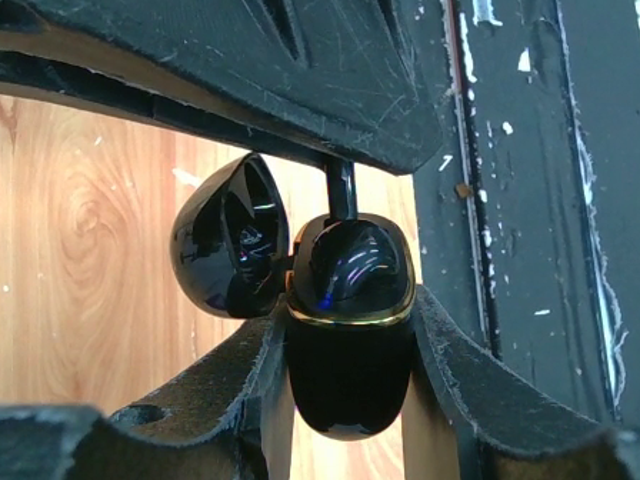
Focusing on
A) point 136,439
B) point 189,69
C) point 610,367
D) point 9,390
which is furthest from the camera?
point 610,367

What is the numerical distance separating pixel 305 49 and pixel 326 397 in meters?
0.06

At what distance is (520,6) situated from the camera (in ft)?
1.18

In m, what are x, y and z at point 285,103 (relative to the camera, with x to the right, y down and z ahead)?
(-0.005, -0.021, 0.095)

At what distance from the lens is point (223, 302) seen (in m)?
0.11

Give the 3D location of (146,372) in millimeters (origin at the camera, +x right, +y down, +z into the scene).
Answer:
(-81, 62, 300)

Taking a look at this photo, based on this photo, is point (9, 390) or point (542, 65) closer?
point (9, 390)

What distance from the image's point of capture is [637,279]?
1.112 feet

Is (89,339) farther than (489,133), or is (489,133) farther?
(489,133)

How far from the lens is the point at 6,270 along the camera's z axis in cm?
29.8

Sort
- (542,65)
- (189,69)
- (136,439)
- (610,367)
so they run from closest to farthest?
(136,439)
(189,69)
(610,367)
(542,65)

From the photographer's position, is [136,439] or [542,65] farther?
[542,65]

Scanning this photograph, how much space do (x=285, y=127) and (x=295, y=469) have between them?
0.24 m

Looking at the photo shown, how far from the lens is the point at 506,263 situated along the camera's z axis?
334 millimetres

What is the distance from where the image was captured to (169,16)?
82 millimetres

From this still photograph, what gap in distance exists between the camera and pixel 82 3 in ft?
0.23

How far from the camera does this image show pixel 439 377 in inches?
3.58

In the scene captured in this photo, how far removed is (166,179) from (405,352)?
0.769 ft

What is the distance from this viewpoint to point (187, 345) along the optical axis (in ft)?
1.00

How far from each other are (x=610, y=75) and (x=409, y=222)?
0.16 meters

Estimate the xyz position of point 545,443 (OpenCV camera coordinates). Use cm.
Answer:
(2.4, 2.2, 6.5)

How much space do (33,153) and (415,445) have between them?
10.42 inches

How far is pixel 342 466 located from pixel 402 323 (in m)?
0.23
